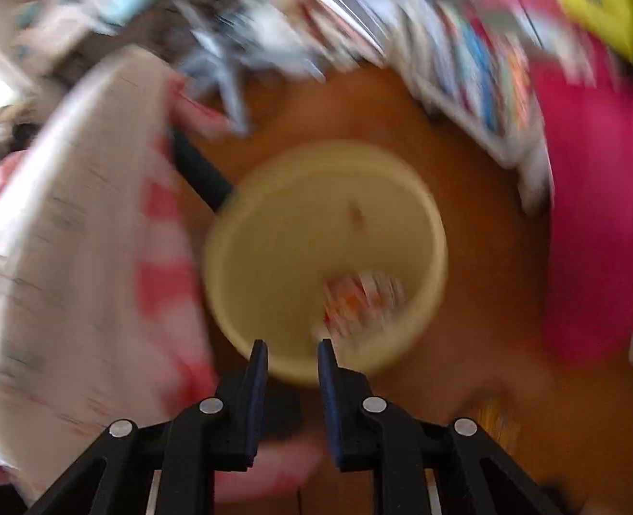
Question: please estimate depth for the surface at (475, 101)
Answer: approximately 17.0 inches

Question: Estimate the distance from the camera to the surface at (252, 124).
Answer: approximately 30.4 inches

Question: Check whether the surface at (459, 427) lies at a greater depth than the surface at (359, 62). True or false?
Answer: false

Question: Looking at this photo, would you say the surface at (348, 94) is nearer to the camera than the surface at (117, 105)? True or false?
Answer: false

